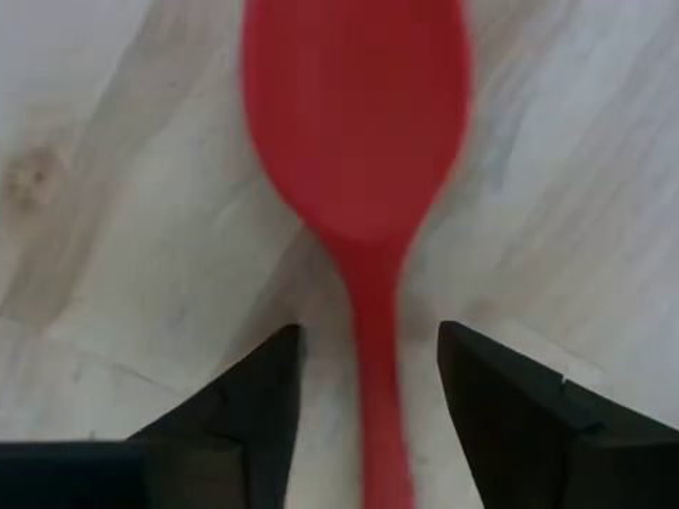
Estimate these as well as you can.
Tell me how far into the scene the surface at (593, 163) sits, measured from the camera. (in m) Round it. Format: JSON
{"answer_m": 0.11}
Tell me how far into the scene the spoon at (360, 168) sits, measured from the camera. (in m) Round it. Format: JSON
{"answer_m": 0.10}
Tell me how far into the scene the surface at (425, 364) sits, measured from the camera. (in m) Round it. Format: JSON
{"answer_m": 0.11}
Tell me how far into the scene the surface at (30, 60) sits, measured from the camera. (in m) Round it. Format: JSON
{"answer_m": 0.08}
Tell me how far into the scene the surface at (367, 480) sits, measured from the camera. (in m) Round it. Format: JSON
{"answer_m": 0.12}
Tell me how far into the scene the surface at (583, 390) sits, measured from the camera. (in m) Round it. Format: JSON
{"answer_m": 0.07}
